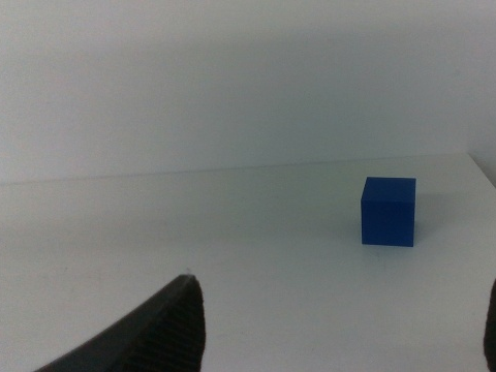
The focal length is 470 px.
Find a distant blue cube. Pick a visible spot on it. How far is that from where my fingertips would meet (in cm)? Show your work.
Where the fingertips would meet: at (342, 314), depth: about 11.9 cm
Distant blue cube: at (389, 211), depth: about 44.1 cm
Ahead = object depth - fingertip depth = 44.1 - 11.9 = 32.2 cm
Right of the fingertips: about 6.4 cm
Down from the fingertips: about -1.0 cm
Straight-line distance = sqrt(ahead^2 + right^2 + down^2) = sqrt(32.2^2 + 6.4^2 + (-1.0)^2) = 32.8 cm
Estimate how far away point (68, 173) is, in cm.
65.6
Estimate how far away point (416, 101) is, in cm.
62.1
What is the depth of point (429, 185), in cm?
57.6
